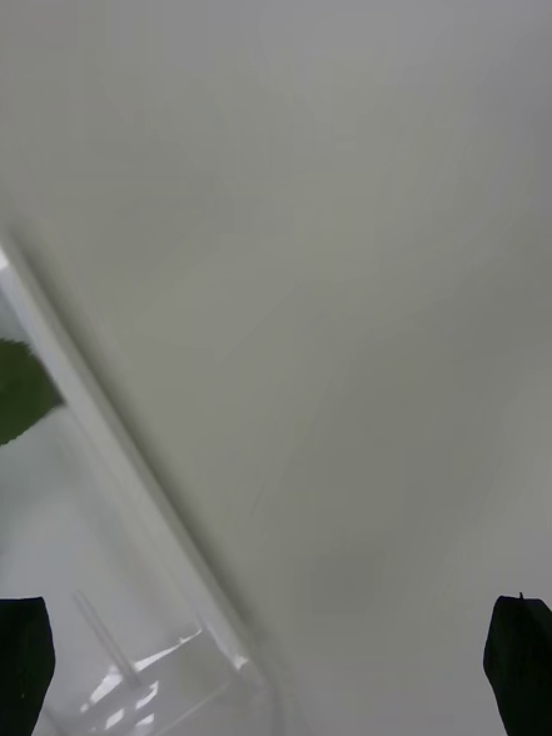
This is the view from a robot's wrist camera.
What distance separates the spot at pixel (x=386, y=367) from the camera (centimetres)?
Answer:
Somewhere near 35.4 centimetres.
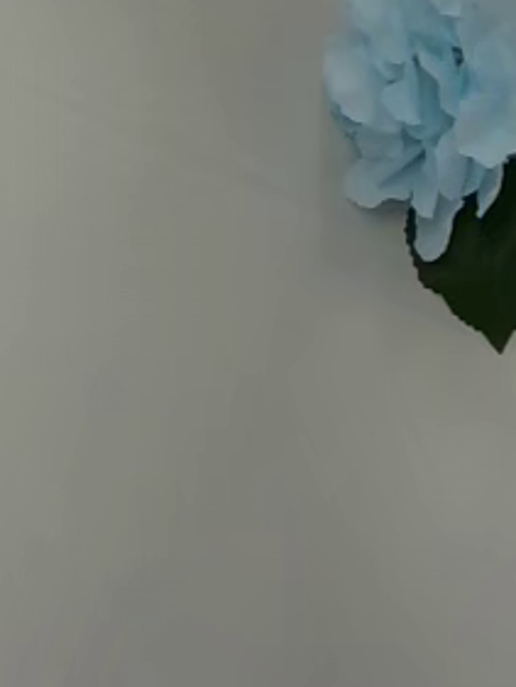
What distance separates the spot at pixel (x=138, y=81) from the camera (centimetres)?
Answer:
Somewhere near 42.8 centimetres.
